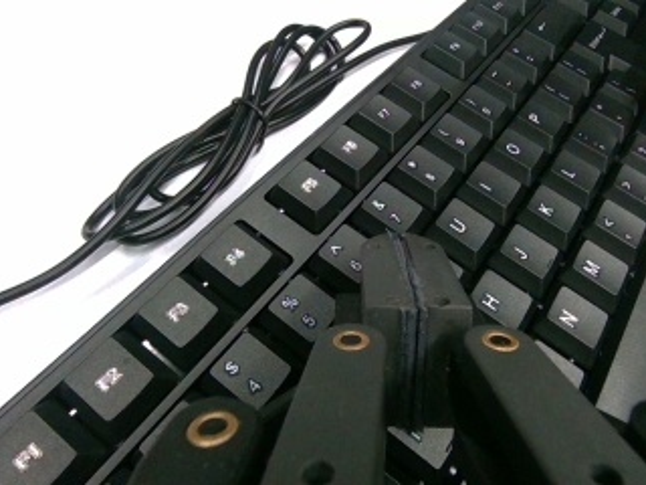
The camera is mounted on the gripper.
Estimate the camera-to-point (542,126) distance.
Point (542,126) lies at roughly 14.2 cm from the camera.
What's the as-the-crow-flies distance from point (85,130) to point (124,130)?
Point (124,130) lies at a distance from point (85,130) of about 1.3 cm.
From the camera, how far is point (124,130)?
The depth of point (124,130) is 15.9 cm.
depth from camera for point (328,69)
Point (328,69) is at a depth of 16.4 cm.
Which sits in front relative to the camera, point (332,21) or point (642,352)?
For point (332,21) versus point (642,352), closer to the camera is point (642,352).
